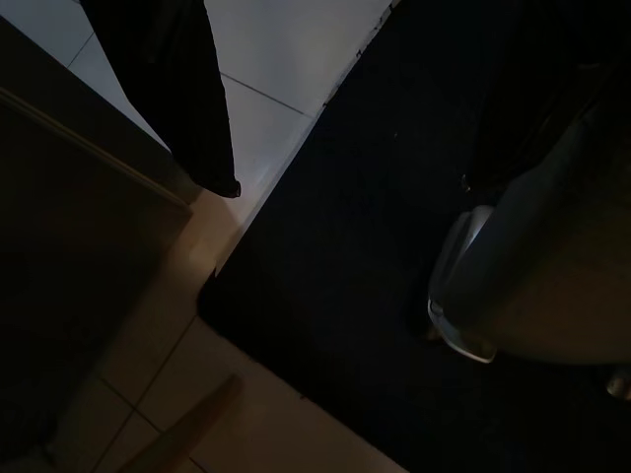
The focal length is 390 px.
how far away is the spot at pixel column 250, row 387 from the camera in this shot 57.2 cm
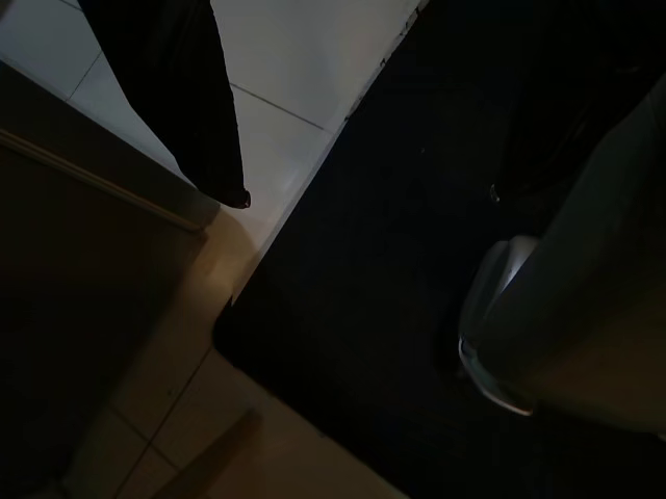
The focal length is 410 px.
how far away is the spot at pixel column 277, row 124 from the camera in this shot 68.2 cm
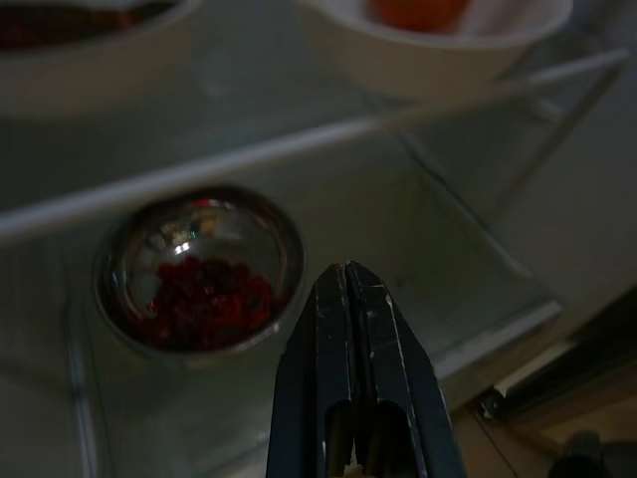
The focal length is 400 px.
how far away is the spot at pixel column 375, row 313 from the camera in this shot 8.1 cm
